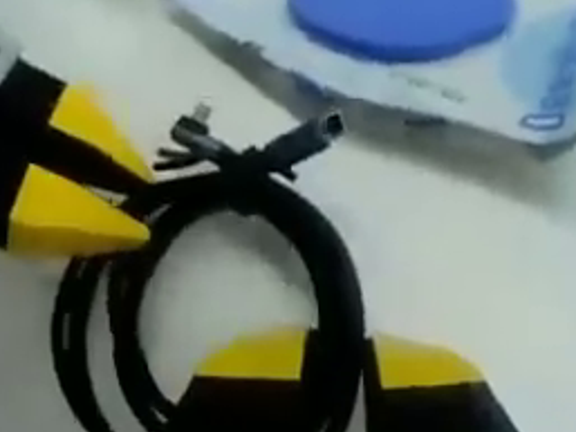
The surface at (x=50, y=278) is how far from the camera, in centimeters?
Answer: 17.7 centimeters
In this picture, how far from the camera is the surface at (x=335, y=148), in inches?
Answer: 6.8 inches
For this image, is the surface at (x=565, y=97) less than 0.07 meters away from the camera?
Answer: No
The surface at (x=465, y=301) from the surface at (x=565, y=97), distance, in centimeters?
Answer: 7.4 centimeters
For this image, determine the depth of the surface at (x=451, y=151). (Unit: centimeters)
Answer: 16.1 centimeters
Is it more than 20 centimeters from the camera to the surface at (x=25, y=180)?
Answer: No
